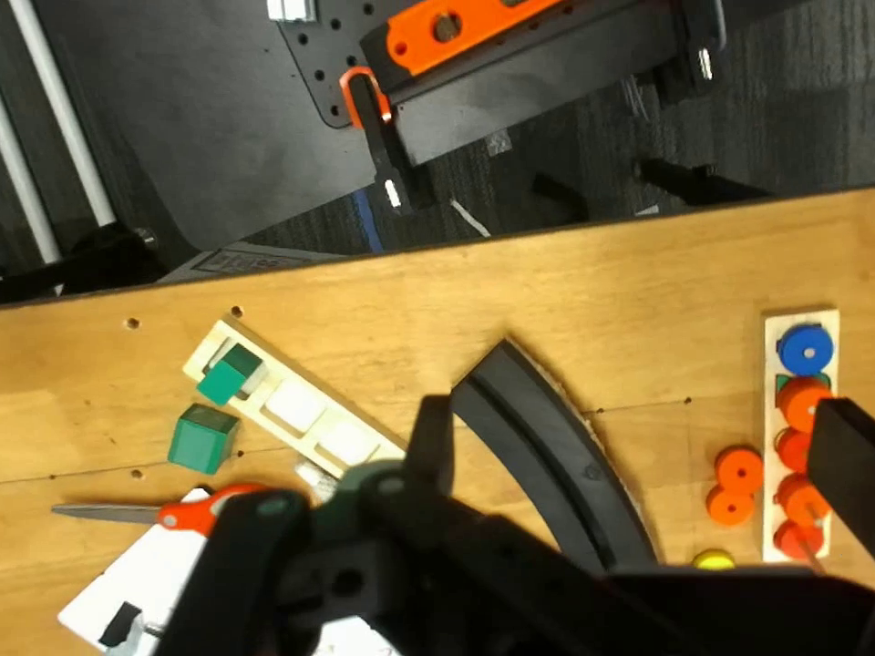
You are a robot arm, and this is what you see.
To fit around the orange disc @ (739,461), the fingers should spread 4 cm.
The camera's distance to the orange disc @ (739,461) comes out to 52 cm.
